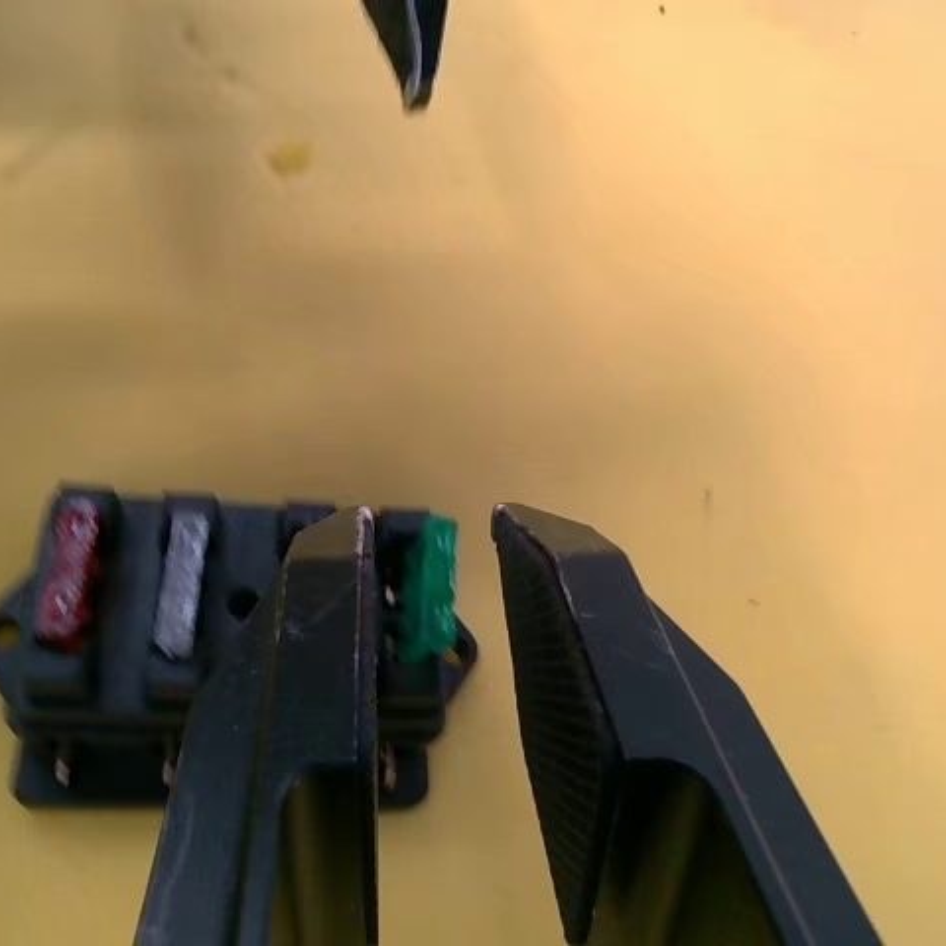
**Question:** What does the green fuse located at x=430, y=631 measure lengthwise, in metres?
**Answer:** about 0.020 m

